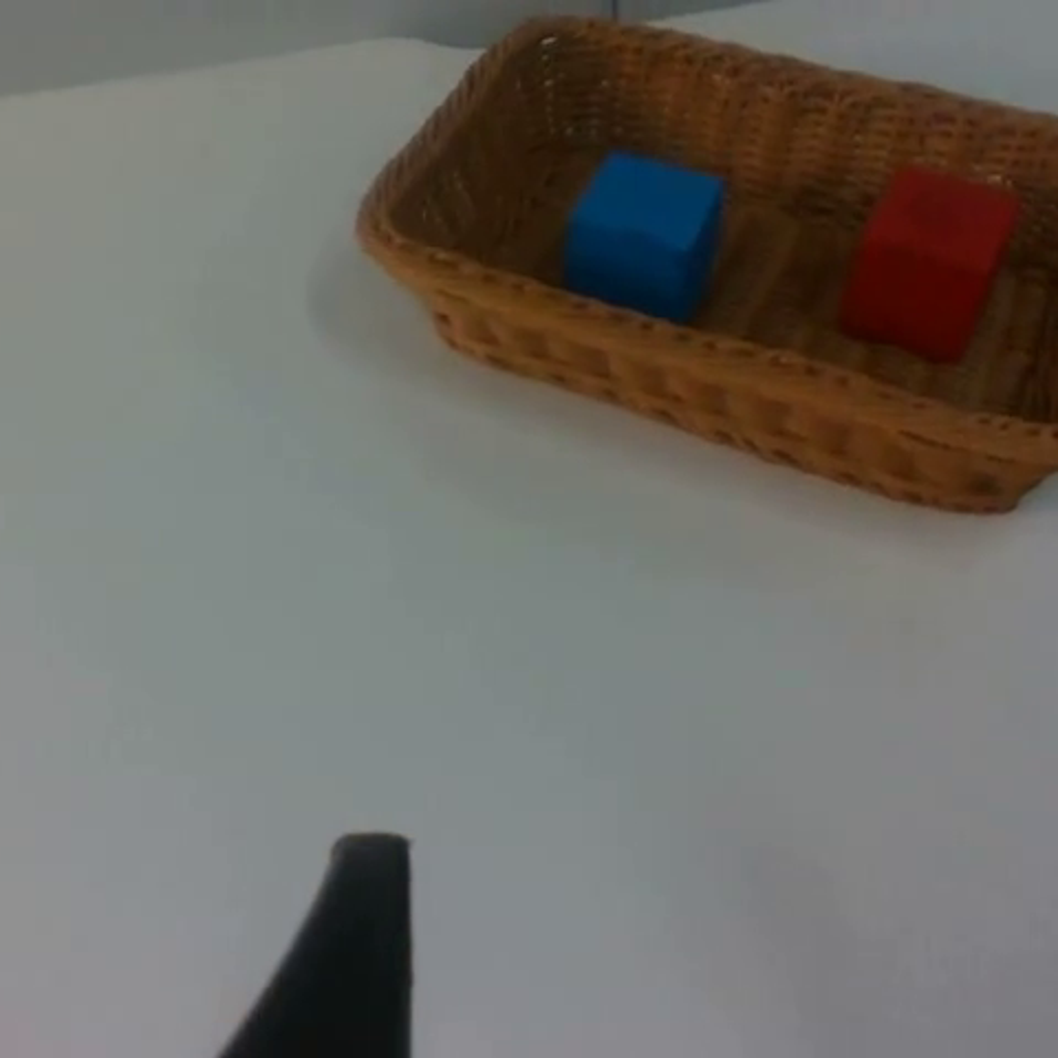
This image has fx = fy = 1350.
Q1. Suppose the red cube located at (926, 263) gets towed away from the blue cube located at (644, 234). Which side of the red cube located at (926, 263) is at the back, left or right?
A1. left

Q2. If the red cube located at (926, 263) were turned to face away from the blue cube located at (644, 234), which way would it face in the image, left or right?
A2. right

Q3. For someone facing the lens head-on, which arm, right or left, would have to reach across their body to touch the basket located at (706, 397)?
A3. right

